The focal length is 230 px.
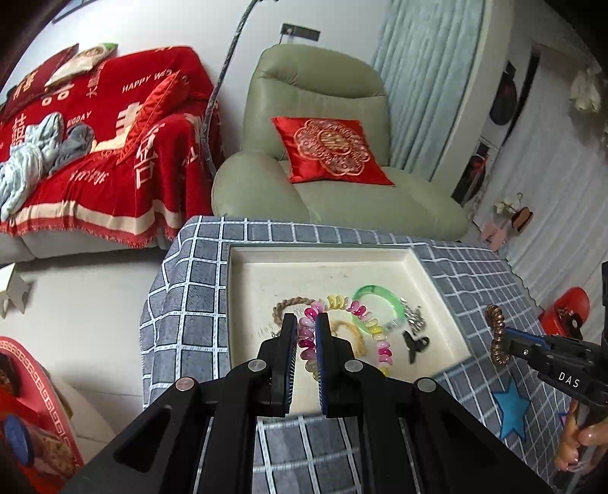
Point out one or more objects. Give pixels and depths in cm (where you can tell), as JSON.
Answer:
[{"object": "red blanket", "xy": [95, 152]}, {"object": "black clip", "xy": [416, 344], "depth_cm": 26.0}, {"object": "cream tray", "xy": [323, 262], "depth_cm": 34.8}]

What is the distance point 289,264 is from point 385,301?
0.480 ft

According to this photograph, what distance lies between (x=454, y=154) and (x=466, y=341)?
1.22 m

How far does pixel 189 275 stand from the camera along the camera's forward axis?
0.904ft

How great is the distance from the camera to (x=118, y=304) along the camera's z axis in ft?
2.43

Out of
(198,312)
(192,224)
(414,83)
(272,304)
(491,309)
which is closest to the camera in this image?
(491,309)

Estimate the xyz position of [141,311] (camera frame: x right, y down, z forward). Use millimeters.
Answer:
(-672, 207, 763)

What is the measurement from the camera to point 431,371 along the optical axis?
0.25 meters

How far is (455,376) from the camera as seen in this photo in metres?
0.24

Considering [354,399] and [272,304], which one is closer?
[354,399]

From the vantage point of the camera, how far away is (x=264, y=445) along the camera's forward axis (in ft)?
0.54

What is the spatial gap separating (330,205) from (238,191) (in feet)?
0.88

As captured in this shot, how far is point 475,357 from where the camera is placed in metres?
0.27

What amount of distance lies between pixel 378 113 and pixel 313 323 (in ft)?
4.30

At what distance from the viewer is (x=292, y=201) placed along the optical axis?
2.021 ft

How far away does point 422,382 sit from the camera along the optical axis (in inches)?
2.49

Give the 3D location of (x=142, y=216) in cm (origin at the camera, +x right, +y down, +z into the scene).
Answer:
(-52.3, -13.8, 60.7)

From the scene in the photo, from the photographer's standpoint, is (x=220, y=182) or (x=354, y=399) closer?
(x=354, y=399)
